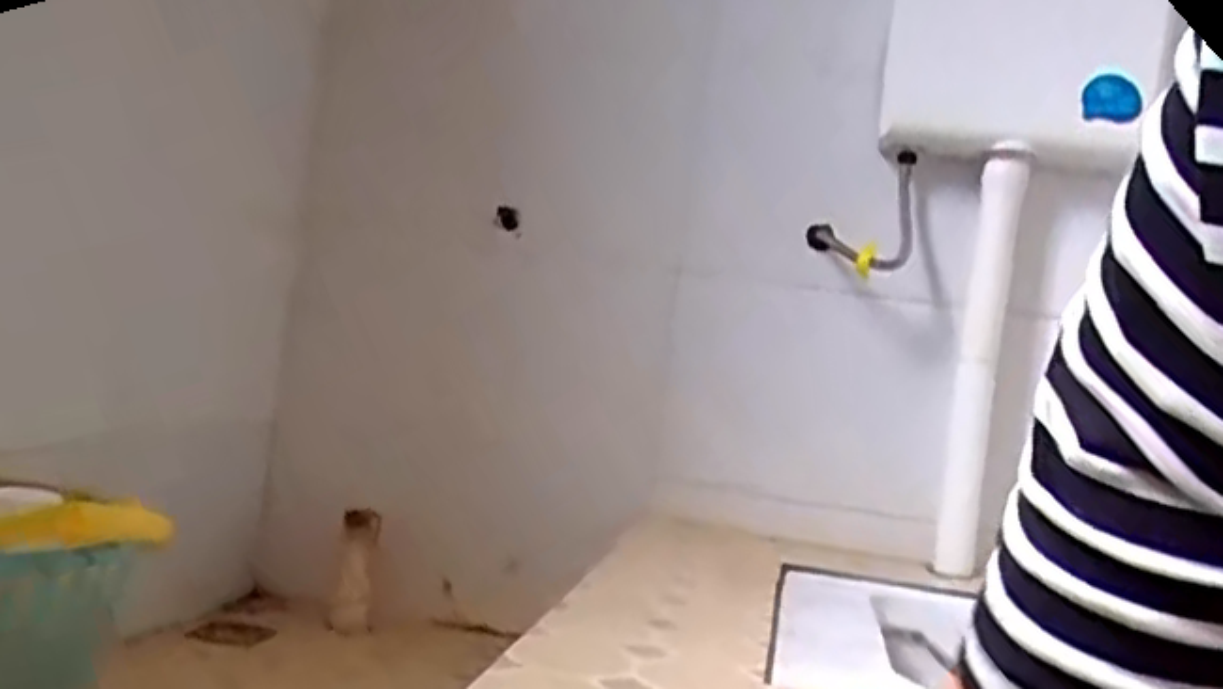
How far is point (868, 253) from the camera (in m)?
1.421
